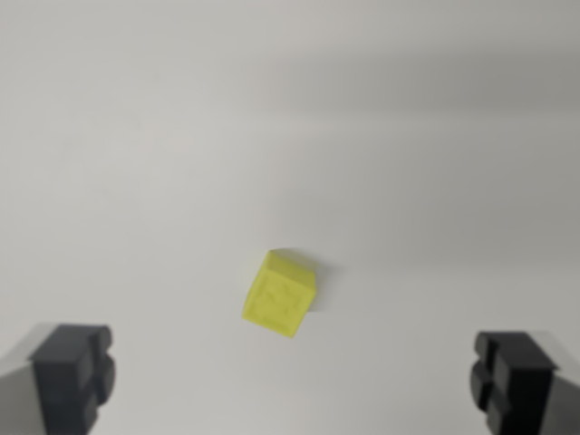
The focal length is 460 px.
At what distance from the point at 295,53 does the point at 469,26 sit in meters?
0.16

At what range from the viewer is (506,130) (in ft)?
1.44

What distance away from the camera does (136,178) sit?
45.3 centimetres

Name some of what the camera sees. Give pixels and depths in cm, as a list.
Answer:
- table (181, 135): 44.1 cm
- cube (280, 294): 42.7 cm

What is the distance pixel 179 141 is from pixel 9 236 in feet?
0.67

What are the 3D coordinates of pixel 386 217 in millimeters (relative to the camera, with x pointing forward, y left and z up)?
(459, -90, 2)

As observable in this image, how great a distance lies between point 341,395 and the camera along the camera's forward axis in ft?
1.68

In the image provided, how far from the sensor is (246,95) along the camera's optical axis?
1.416 feet

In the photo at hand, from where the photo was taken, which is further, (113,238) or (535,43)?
(113,238)

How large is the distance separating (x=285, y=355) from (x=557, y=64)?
392 mm

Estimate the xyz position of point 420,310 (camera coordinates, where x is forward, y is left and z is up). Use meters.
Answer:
(0.484, -0.129, -0.096)

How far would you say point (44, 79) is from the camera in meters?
0.43

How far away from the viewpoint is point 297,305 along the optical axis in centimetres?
43.1

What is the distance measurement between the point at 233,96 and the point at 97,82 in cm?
12.7

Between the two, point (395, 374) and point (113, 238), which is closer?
point (113, 238)

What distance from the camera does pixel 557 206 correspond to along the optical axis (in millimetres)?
456

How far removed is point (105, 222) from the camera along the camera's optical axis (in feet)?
1.52

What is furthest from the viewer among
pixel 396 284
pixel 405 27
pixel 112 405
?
pixel 112 405
